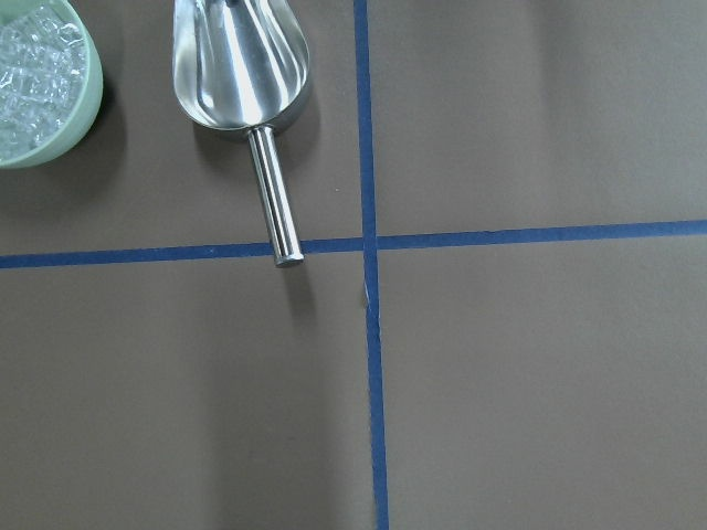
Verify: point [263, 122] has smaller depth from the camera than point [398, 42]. Yes.
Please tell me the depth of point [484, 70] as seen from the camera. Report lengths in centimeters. Approx. 38.0 centimetres.
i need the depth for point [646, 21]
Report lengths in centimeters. Approx. 37.6 centimetres.
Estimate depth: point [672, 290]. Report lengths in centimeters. Approx. 35.9 centimetres.
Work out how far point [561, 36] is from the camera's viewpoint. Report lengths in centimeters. Approx. 37.9 centimetres.
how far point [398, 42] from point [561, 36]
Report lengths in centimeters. Approx. 12.1 centimetres.
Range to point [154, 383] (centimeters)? Approx. 37.7 centimetres.
